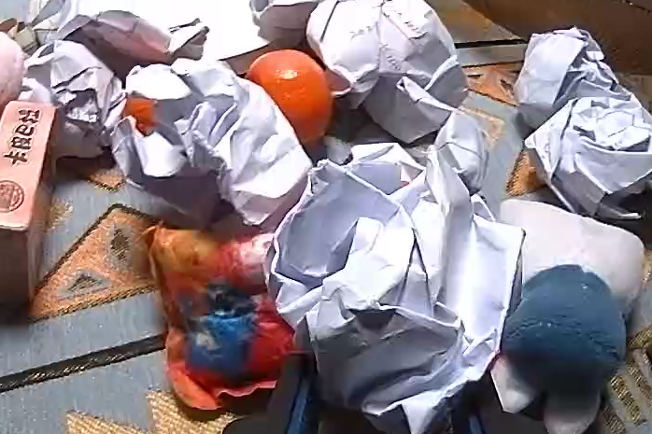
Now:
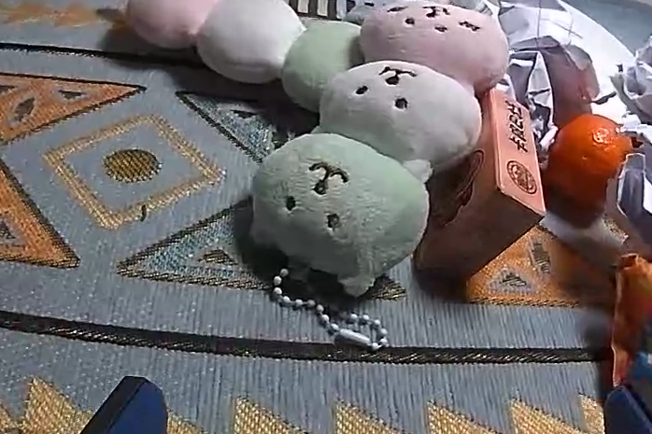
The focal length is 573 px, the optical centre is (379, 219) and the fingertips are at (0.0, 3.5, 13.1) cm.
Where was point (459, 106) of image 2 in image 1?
out of view
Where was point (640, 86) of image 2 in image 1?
[263, 1]
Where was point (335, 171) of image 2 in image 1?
out of view
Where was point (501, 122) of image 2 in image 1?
[0, 142]
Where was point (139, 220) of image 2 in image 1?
out of view
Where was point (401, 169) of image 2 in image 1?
out of view
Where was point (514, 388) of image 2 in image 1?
[73, 400]
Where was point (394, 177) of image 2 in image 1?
out of view
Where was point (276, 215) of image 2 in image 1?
out of view
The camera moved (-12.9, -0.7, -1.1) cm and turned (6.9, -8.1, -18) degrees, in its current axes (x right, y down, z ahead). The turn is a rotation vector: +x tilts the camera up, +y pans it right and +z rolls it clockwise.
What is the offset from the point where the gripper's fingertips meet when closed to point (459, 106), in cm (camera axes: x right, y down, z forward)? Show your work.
Same point in image 1: out of view, so can't triangulate
Depth by eye ≈ 17.4 cm
Right of the camera = (x − centre x) × depth ÷ focal length = (459 − 379) × 17.4 ÷ 573 = 2.4 cm
Down from the camera = (y − centre y) × depth ÷ focal length = (106 − 219) × 17.4 ÷ 573 = -3.4 cm
Offset = (right, down, depth) − fingertips = (2.4, -3.4, 17.4) − (0.0, 3.5, 13.1) = (2.4, -6.9, 4.3) cm
Between the fingers? no
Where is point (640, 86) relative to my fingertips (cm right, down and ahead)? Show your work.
Same point in image 1: (263, 1)
Lens distortion: too large to triangulate
Depth by eye ≈ 28.4 cm
Right of the camera ≈ 14.2 cm
Down from the camera ≈ -7.3 cm
Offset = (right, down, depth) − fingertips = (14.2, -7.3, 28.4) − (0.0, 3.5, 13.1) = (14.2, -10.8, 15.3) cm
Between the fingers? no
